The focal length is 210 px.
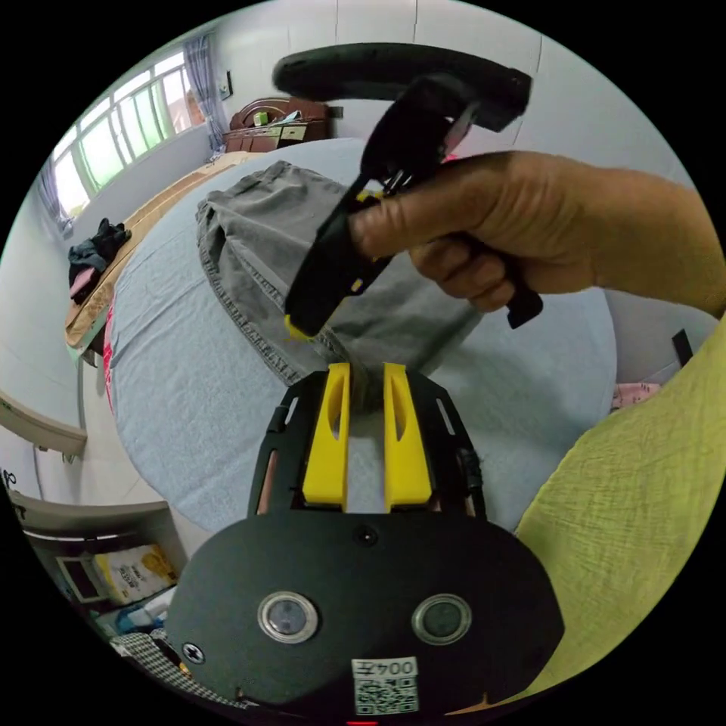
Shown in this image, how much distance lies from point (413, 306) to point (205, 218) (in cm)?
54.5

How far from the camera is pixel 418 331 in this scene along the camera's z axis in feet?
0.97

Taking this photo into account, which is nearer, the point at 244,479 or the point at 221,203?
the point at 244,479

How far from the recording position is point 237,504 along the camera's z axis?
20.8 cm

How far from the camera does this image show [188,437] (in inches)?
9.18

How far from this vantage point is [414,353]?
283mm

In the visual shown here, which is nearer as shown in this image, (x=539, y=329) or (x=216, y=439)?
(x=216, y=439)

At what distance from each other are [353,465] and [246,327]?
240mm

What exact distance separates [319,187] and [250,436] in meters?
0.57

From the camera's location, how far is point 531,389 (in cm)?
28.9

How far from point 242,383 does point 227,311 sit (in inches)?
4.85

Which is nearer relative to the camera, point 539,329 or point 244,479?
point 244,479

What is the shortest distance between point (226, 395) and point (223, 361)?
5.5 centimetres

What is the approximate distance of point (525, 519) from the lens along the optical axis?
0.686 feet

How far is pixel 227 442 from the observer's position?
0.778 feet

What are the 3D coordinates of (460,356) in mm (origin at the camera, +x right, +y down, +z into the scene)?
(143, -21, 301)

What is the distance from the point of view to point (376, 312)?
306 millimetres

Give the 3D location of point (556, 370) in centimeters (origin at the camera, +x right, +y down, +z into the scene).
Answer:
(35.9, 0.1, 30.6)

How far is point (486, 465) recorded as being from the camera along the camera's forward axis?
0.24 m

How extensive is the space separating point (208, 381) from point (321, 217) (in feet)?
1.30

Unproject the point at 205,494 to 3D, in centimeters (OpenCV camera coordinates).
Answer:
(-21.4, 16.6, 20.7)
